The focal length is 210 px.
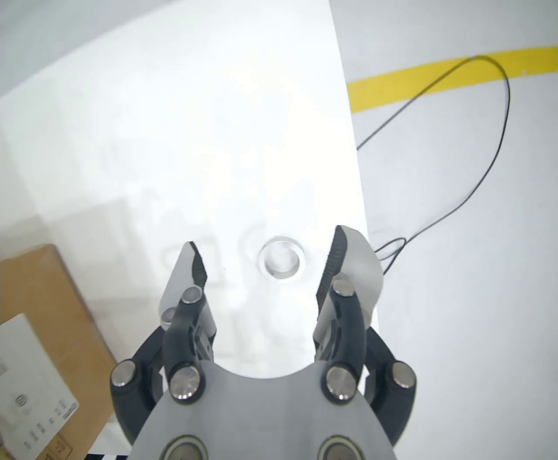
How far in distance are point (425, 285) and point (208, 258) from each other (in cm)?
99.9

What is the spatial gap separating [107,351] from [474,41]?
4.134 ft

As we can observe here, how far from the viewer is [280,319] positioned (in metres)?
0.252

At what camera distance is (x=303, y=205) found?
21.2 cm

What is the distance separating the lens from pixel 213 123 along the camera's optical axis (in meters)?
0.190

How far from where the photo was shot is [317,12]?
164mm

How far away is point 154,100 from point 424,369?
143.1cm

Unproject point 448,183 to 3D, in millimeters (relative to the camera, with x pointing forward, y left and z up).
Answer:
(783, -657, 167)

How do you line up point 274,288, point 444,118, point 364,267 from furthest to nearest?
point 444,118
point 274,288
point 364,267

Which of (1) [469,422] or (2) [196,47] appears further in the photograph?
(1) [469,422]

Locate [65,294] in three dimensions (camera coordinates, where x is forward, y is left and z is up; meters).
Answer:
(0.228, 0.243, -0.077)

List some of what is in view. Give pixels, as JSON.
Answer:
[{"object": "silver ring", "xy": [282, 263]}, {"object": "black cable", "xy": [484, 176]}]

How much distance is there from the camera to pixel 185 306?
0.083 metres

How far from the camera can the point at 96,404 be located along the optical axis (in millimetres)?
231

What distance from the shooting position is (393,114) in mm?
721

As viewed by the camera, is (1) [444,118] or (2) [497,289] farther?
(2) [497,289]

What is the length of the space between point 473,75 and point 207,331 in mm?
1089

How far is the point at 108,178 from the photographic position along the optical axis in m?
0.205
